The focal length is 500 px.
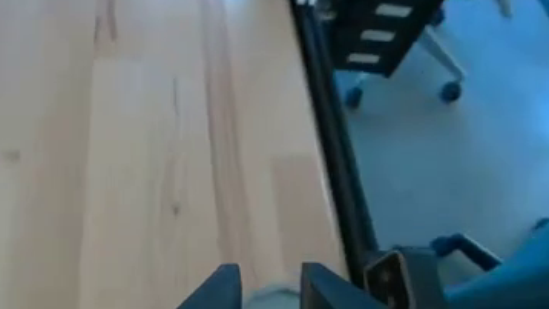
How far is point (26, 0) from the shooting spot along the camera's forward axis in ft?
1.414

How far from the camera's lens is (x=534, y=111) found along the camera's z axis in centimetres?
209.3

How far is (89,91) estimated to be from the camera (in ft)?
1.299

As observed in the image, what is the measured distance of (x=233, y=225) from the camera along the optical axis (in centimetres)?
36.9

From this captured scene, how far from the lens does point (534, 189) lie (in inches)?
72.01

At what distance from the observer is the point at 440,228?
1597 mm

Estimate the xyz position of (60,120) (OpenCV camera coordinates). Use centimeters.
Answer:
(-16.6, -2.6, 37.2)

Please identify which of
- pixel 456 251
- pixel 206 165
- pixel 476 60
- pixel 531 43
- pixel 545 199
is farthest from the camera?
pixel 531 43

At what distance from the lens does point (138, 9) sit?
18.37 inches

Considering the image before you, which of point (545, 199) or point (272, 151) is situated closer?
point (272, 151)

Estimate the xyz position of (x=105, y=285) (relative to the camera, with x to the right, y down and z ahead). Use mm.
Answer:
(-112, 86, 312)

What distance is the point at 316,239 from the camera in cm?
38.6

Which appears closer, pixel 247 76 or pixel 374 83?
pixel 247 76

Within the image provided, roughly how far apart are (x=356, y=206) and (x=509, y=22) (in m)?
2.331

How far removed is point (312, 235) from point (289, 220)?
21 mm

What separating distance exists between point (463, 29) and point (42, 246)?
2.259 meters

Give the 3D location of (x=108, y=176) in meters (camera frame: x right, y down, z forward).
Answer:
(-0.124, 0.016, 0.358)

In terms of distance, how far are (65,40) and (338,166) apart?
0.843 ft

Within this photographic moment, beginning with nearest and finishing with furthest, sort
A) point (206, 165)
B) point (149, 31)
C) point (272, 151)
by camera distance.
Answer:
point (206, 165) < point (272, 151) < point (149, 31)

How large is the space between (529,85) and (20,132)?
2.224 meters

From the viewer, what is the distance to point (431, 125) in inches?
73.22

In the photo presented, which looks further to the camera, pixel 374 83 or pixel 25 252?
pixel 374 83

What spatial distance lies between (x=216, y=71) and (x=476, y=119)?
5.593 feet
